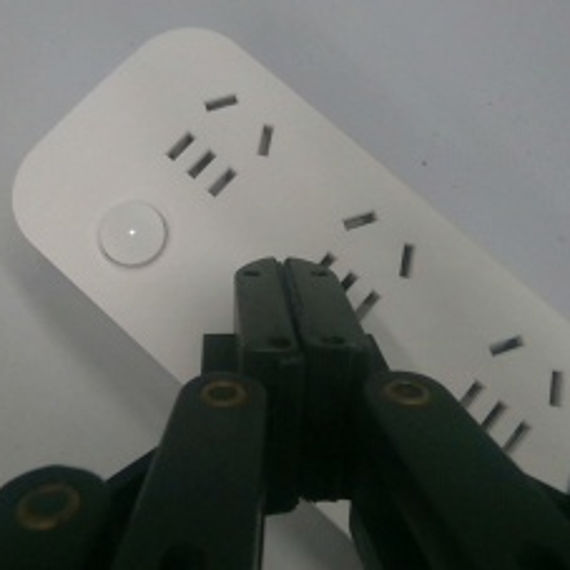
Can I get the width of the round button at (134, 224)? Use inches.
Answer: 0.6
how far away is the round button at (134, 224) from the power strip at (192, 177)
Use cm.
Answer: 1.7
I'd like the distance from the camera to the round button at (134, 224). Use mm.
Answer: 118
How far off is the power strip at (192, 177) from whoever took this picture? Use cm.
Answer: 12.2
